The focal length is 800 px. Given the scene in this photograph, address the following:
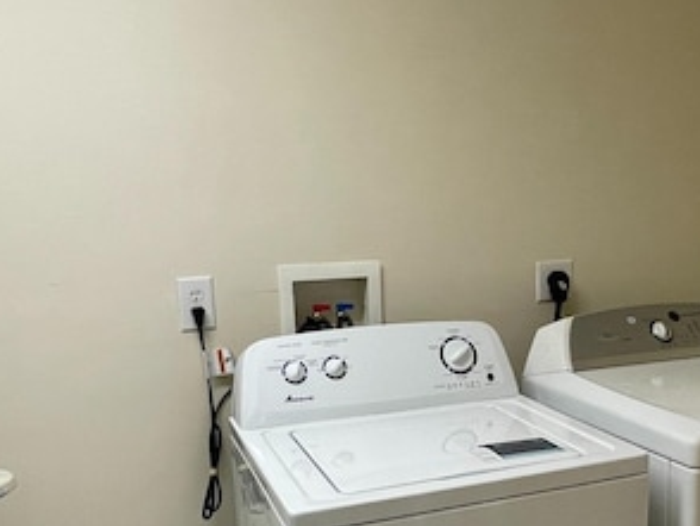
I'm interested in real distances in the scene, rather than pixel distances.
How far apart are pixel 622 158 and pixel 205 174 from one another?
43.3 inches

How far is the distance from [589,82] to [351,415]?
3.60 feet

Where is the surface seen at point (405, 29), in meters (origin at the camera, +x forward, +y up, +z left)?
(1.99, 0.54, -0.14)

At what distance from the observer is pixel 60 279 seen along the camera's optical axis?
1817 mm

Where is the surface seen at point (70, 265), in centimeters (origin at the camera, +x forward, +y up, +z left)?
(182, -2, 58)

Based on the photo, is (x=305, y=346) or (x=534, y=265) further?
(x=534, y=265)

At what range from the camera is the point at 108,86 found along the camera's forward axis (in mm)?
1823

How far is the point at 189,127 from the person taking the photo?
6.13 ft

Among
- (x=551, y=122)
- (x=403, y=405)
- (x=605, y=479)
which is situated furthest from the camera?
(x=551, y=122)

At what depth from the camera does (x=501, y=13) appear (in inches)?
80.7

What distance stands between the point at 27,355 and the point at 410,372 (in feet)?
2.67

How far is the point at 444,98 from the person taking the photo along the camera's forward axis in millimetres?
2023

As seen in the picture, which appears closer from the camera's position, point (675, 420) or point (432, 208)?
point (675, 420)

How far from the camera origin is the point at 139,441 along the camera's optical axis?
1878 mm

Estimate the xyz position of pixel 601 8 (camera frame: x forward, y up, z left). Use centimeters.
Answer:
(213, 66, -66)

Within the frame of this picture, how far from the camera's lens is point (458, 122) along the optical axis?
2037mm

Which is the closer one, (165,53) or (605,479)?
(605,479)

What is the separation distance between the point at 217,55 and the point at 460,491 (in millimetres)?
1114

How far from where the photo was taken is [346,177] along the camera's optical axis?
197 centimetres

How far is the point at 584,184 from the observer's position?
7.03 ft

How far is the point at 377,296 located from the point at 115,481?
741 mm

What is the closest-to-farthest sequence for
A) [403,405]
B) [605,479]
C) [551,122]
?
[605,479] < [403,405] < [551,122]

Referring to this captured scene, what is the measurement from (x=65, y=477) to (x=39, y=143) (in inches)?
28.0
